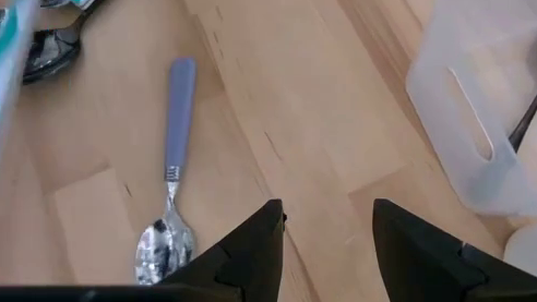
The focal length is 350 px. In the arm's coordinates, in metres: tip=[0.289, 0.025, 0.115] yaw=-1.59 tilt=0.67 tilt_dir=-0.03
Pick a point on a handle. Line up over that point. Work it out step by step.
Handle: pixel (182, 73)
Where the gripper would land: (313, 238)
Offset right in the image ≈ -0.096 m
Offset up in the image ≈ 0.118 m
Image right, in the arm's axes = (cos(yaw), sin(yaw)) = (cos(-1.59), sin(-1.59)) = (-0.019, -1.000)
Image up, in the arm's axes = (-sin(yaw), cos(yaw)) = (1.000, -0.019)
Move = offset right · image right + offset up · image up = -0.096 · (-0.019, -1.000) + 0.118 · (1.000, -0.019) = (0.120, 0.094) m
New position = tip + move = (0.289, 0.025) + (0.120, 0.094) = (0.409, 0.119) m
Distance to move = √(0.120² + 0.094²) = 0.152 m
Lined up before moving (within 0.02 m)? 0.152 ≥ 0.02, so no
